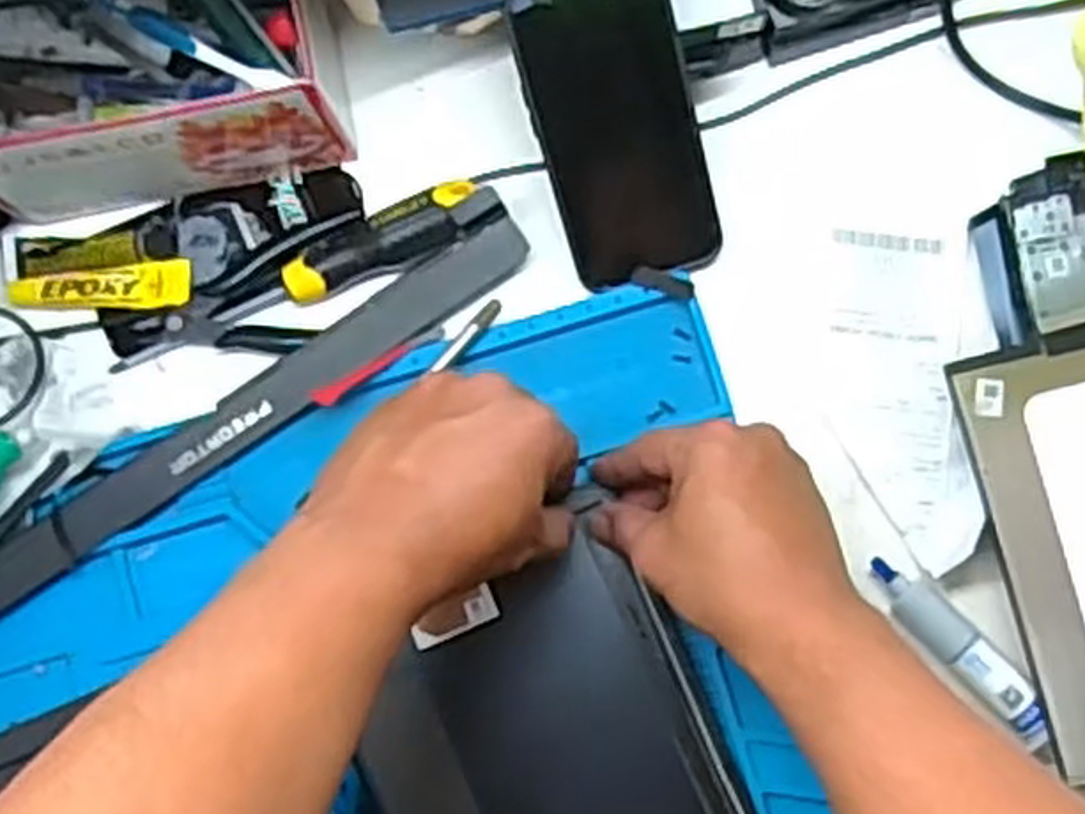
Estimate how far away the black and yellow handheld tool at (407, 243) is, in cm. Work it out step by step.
Edges: (283, 288), (496, 192)
Real size parallel to the image plane ~ 11.4 cm
Apparent size = sqrt((496 - 283)**2 + (288 - 192)**2) = 234 px
Focal length ~ 1210 px
Depth = focal length * real size / apparent size = 1210 * 11.4 / 234 = 58.9 cm
